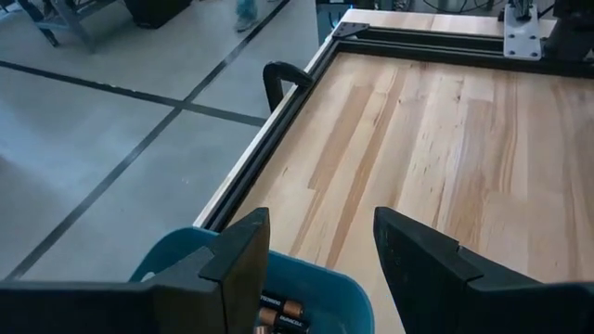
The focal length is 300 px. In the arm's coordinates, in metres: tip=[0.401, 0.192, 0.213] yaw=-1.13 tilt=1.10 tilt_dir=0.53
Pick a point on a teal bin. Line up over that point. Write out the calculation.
Teal bin: pixel (330, 295)
Going straight down, the gripper lands: below the picture
Gap right in the picture: about -0.011 m
Gap up in the picture: about 0.035 m
Picture right, in the arm's axes = (cos(yaw), sin(yaw)) = (cos(-1.13), sin(-1.13)) = (0.427, -0.904)
Picture up, in the arm's axes = (-sin(yaw), cos(yaw)) = (0.904, 0.427)
Move = gap right * picture right + gap up * picture up = -0.011 * (0.427, -0.904) + 0.035 * (0.904, 0.427) = (0.027, 0.025) m
Goal = tip + move = (0.401, 0.192) + (0.027, 0.025) = (0.428, 0.217) m
Distance to move = sqrt(0.027^2 + 0.025^2) = 0.037 m
Already lined up (within 0.02 m)? 0.037 >= 0.02, so no
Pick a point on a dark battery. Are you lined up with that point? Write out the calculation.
Dark battery: pixel (273, 301)
Going straight down, the gripper lands: below the picture
Gap right in the picture: about -0.068 m
Gap up in the picture: about 0.040 m
Picture right, in the arm's axes = (cos(yaw), sin(yaw)) = (cos(-1.13), sin(-1.13)) = (0.427, -0.904)
Picture up, in the arm's axes = (-sin(yaw), cos(yaw)) = (0.904, 0.427)
Move = gap right * picture right + gap up * picture up = -0.068 * (0.427, -0.904) + 0.040 * (0.904, 0.427) = (0.007, 0.079) m
Goal = tip + move = (0.401, 0.192) + (0.007, 0.079) = (0.408, 0.271) m
Distance to move = sqrt(0.007^2 + 0.079^2) = 0.079 m
Lined up (within 0.02 m)? 0.079 >= 0.02, so no
